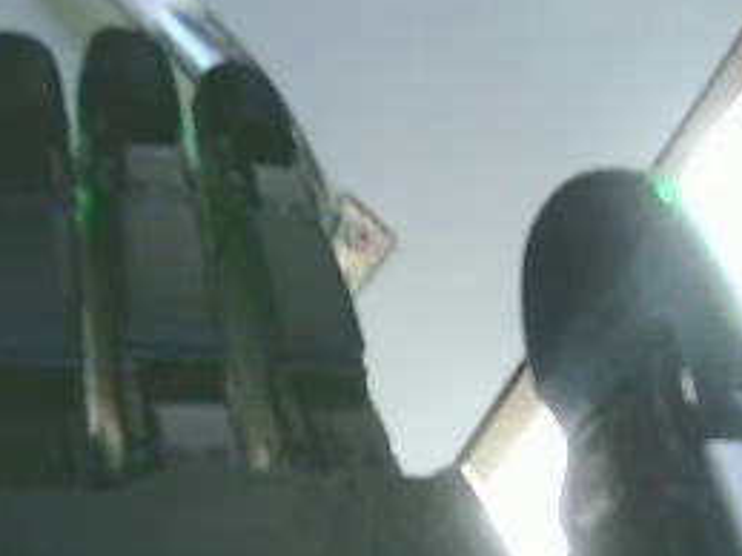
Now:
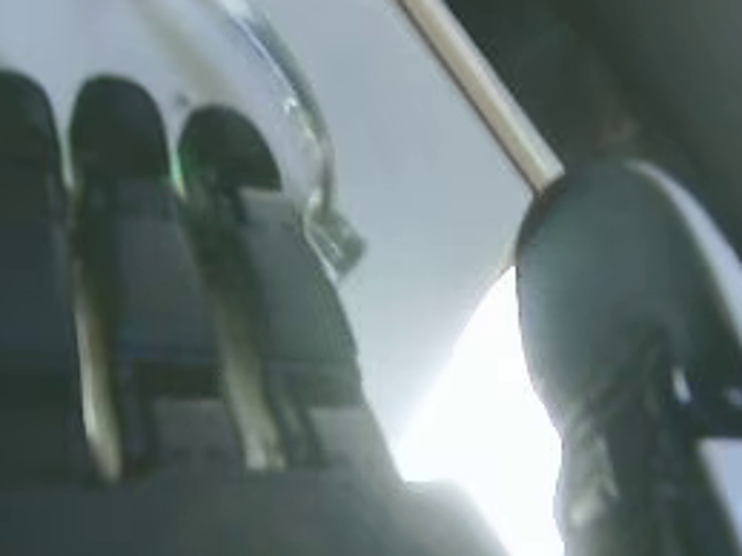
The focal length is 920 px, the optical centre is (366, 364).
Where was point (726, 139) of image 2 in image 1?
out of view
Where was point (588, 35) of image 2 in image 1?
out of view
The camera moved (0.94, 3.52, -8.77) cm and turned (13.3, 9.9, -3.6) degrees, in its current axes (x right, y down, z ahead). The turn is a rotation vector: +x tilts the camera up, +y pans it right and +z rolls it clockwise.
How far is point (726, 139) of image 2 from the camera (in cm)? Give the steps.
Same point in image 1: out of view, so can't triangulate
Depth ~ 91.0 cm
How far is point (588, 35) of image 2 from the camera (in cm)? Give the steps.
Same point in image 1: out of view, so can't triangulate
Depth ~ 92.2 cm
